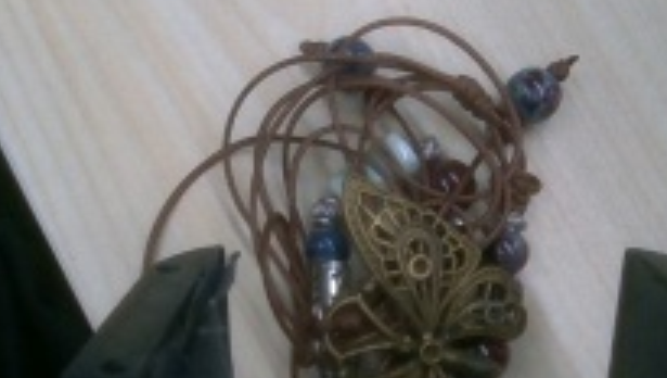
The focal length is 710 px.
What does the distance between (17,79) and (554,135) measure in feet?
0.34

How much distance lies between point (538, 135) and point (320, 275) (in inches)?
1.96

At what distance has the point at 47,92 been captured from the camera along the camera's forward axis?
13.8 centimetres

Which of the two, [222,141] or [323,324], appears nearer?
[323,324]

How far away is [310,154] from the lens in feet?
0.44

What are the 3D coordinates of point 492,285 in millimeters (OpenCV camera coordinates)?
(27, 16, 116)

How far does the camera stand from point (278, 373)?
0.13m

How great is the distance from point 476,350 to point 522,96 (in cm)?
4.7

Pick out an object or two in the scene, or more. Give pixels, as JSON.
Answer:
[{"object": "tangled brown cord necklace", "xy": [401, 281]}]

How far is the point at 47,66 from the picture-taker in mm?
140

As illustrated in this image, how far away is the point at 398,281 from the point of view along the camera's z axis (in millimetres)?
113

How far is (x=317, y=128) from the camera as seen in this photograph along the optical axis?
0.13m

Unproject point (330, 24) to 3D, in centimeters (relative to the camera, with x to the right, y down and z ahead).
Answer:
(0.0, -3.1, 13.9)

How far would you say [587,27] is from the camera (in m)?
0.14

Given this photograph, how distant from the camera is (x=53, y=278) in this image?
22.0cm

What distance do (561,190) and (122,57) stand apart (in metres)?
0.09
